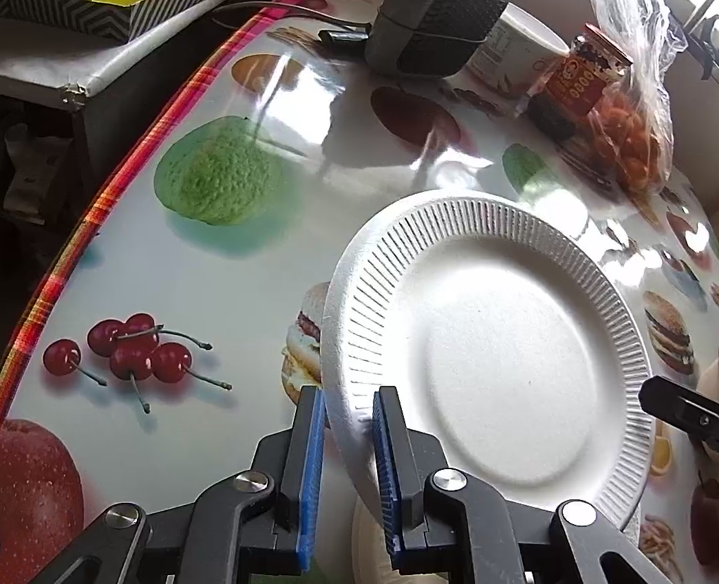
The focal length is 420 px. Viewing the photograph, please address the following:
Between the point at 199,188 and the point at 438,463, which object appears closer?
the point at 438,463

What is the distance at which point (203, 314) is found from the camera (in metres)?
0.185

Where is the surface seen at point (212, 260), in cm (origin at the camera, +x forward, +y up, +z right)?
(19.9, 1.6, -7.2)

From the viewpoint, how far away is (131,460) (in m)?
0.143

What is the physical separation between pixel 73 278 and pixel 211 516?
0.516 feet

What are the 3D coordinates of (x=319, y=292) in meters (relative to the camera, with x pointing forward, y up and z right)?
(0.213, 0.000, -0.020)

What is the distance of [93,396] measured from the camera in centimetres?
14.8

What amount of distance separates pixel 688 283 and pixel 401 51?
1.357 ft

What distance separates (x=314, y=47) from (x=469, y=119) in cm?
15.6

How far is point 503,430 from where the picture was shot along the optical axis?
0.488 ft

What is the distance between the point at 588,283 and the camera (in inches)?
7.49

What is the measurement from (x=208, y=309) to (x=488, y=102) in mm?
361

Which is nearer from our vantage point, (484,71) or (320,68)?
(320,68)

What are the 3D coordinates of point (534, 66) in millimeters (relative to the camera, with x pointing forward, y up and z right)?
(387, 246, 194)

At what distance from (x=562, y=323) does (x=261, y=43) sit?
31.8 cm

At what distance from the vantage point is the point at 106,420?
146 millimetres

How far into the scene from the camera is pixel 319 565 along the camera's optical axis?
0.147 metres

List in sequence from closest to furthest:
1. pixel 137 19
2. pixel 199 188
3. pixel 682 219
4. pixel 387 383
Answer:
pixel 387 383 → pixel 199 188 → pixel 137 19 → pixel 682 219

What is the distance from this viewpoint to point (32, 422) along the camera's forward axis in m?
0.131

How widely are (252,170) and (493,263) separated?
14.6cm

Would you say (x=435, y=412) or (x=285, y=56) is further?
(x=285, y=56)

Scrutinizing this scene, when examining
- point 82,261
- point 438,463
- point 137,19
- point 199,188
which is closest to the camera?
point 438,463

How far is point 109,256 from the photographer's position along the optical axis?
0.180m
